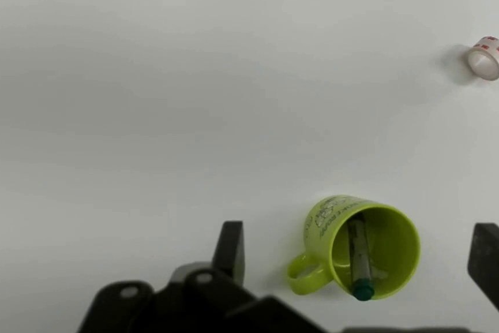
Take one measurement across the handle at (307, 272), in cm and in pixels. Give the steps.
Actual size ≈ 3.7 cm
Endpoints: (289, 284), (322, 263)
Size in pixels = √((322 - 289)² + (284 - 263)²) = 39 px
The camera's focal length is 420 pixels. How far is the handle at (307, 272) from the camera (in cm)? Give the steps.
Distance = focal length · actual size / size in pixels = 420 · 3.7 / 39 = 39.8 cm
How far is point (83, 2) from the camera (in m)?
0.40
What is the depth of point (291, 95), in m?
0.44
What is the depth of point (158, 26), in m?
0.41
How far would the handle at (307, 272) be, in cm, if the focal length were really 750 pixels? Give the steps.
Distance = focal length · actual size / size in pixels = 750 · 3.7 / 39 = 71.2 cm
